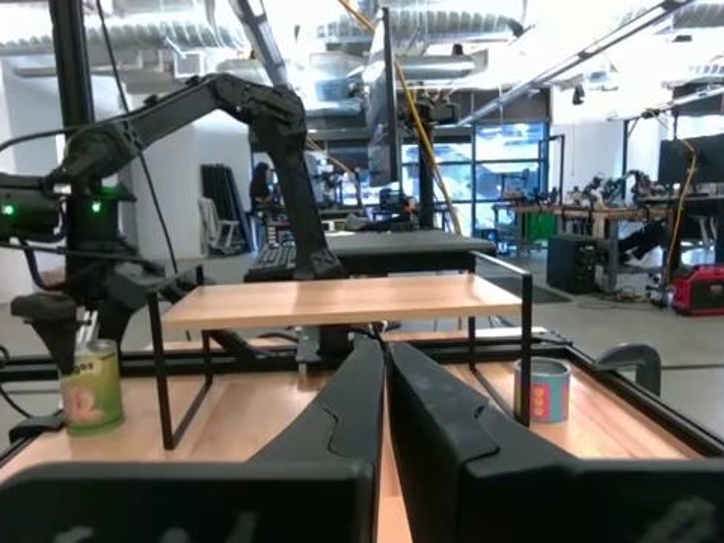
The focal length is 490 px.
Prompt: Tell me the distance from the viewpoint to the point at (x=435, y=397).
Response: Close to 0.078 m.

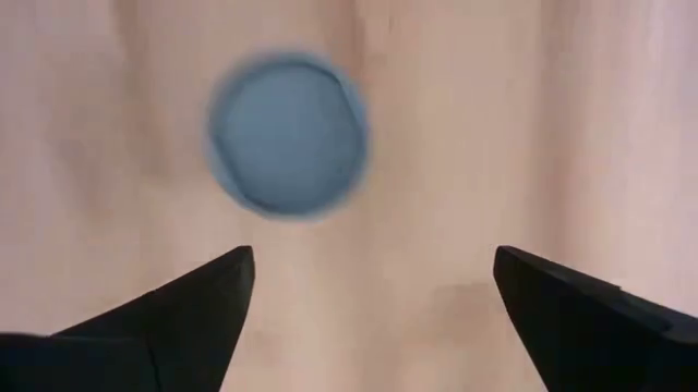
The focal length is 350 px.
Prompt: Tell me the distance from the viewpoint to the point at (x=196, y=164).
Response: Close to 0.217 m.

